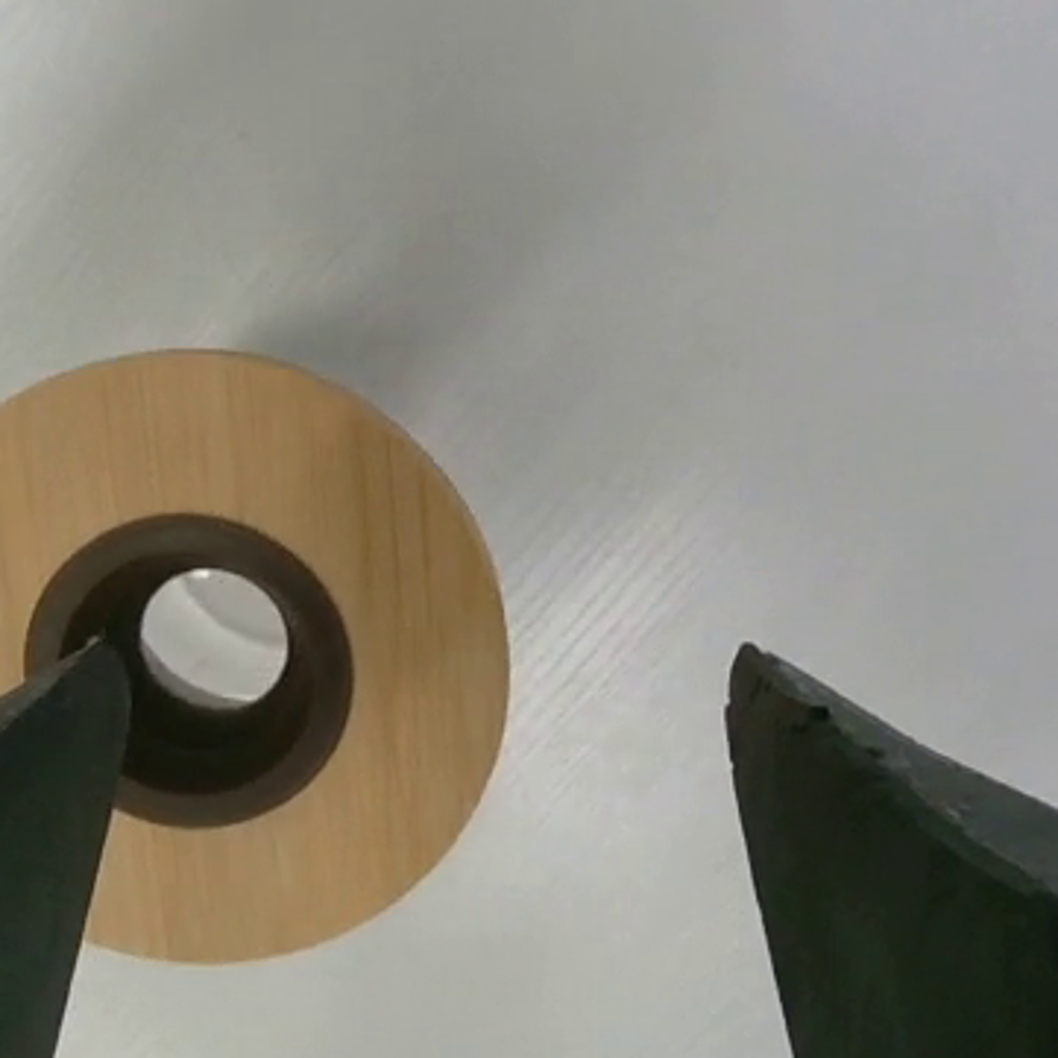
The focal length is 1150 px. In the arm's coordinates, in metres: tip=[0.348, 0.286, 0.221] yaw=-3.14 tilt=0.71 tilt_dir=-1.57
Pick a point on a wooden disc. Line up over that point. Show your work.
Wooden disc: pixel (238, 438)
Spot straight below the gripper: (432, 575)
Offset right in the image ≈ -0.035 m
Offset up in the image ≈ 0.025 m
Image right, in the arm's axes = (cos(yaw), sin(yaw)) = (cos(-3.14), sin(-3.14)) = (-1.000, -0.002)
Image up, in the arm's axes = (-sin(yaw), cos(yaw)) = (0.002, -1.000)
Move = offset right * image right + offset up * image up = -0.035 * (-1.000, -0.002) + 0.025 * (0.002, -1.000) = (0.035, -0.025) m
New position = tip + move = (0.348, 0.286) + (0.035, -0.025) = (0.383, 0.261) m
Distance to move = sqrt(0.035^2 + (-0.025)^2) = 0.043 m
Already lined up (within 0.02 m)? 0.043 >= 0.02, so no
